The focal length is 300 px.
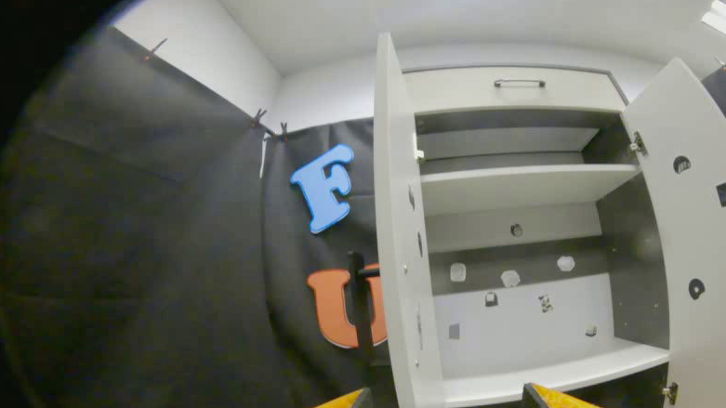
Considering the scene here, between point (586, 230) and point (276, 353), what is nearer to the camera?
point (586, 230)

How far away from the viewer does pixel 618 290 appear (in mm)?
490

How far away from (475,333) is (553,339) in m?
0.206

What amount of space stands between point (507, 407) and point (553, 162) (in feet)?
2.497

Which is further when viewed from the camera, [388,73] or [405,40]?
[405,40]

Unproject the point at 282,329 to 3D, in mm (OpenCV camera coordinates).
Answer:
(-315, 478, 951)

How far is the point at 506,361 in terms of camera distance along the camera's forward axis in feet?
1.812

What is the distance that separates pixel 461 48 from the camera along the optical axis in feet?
4.672

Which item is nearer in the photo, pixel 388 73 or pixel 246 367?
pixel 388 73

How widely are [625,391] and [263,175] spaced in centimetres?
144.5

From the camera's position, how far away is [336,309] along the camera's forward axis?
95.1 cm

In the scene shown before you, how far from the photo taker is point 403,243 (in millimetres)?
265

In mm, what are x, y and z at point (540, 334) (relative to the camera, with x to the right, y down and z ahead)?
(416, 351, 552)

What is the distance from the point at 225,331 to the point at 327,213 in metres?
0.573

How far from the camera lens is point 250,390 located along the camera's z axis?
722 mm

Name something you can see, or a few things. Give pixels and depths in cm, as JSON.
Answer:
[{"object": "cabinet", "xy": [521, 190], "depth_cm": 56.5}]

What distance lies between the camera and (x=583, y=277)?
56.9cm

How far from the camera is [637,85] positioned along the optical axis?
42.28 inches
